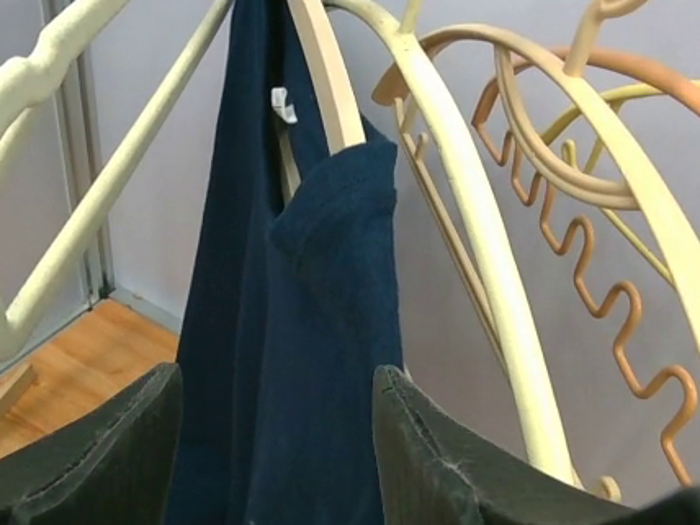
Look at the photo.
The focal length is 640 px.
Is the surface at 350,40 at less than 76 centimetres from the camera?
Yep
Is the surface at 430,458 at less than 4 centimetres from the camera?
Nope
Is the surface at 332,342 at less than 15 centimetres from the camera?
Nope
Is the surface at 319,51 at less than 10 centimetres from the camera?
Nope
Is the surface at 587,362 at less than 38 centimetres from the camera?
Nope
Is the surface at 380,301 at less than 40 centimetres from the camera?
Yep
